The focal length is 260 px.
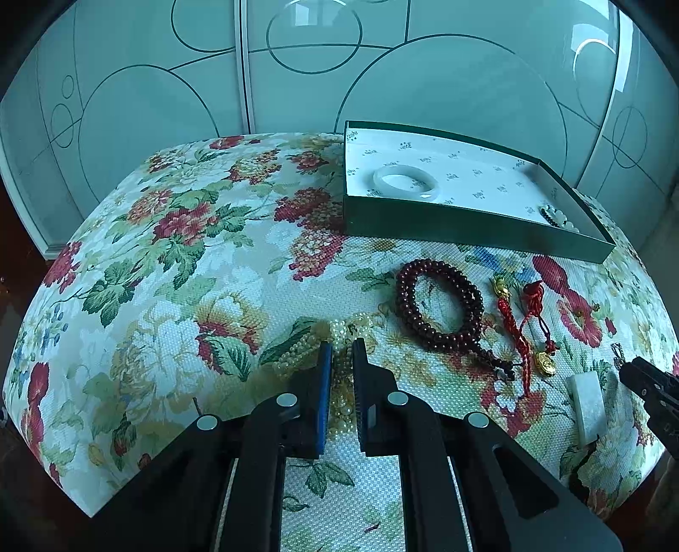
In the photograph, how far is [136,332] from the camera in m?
0.136

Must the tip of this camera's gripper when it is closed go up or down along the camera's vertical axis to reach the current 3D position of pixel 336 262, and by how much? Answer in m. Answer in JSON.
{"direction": "up", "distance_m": 0.050}

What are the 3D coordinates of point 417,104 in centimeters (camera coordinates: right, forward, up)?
(12.5, 34.5, 29.9)

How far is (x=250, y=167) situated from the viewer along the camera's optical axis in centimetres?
27.8

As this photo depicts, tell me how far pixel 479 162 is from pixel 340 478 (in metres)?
0.409

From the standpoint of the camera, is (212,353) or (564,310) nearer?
(212,353)

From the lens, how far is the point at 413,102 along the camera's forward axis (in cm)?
34.4

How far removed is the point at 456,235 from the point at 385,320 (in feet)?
0.319

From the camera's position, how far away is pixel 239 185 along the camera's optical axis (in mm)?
249

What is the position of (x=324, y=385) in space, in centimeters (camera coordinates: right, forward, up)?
(-0.6, 8.4, -3.5)

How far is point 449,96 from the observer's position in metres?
0.323

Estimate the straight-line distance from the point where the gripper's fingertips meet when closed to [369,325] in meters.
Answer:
0.027

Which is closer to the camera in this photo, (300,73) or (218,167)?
(218,167)

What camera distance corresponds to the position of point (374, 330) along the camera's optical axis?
0.487ft

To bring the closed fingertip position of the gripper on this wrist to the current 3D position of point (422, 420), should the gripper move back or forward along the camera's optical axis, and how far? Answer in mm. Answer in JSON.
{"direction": "back", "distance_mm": 67}

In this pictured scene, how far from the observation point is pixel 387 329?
14.9 cm

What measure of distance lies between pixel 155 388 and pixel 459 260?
227mm

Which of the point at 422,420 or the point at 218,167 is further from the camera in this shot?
the point at 218,167

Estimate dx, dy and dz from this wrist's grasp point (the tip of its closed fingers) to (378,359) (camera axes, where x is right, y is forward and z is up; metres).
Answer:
(0.020, 0.006, -0.006)

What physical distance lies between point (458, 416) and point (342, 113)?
44.5 centimetres

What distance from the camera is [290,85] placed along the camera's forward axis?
1.089 ft

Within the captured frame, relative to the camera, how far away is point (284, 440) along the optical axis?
6.2 centimetres

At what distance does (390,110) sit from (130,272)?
42.9 centimetres

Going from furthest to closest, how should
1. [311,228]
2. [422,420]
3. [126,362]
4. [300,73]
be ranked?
[300,73] → [311,228] → [126,362] → [422,420]

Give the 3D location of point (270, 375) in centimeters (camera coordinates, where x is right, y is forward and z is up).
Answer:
(-3.8, 12.8, -4.8)

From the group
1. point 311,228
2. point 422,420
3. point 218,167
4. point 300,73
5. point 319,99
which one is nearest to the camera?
point 422,420

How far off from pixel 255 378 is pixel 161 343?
0.231 ft
